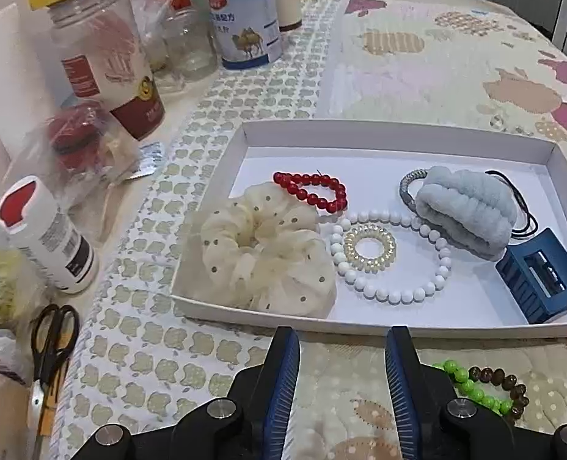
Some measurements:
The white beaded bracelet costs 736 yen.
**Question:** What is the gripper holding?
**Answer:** The gripper isn't holding anything; its black fingers are open.

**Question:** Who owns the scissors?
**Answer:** I can't tell from the photo who owns the scissors.

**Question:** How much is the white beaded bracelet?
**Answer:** The white beaded bracelet costs 736 yen.

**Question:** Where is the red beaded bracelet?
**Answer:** The red beaded bracelet is in the white tray, next to the cream scrunchie.

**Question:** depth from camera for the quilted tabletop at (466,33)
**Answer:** 0.56 meters

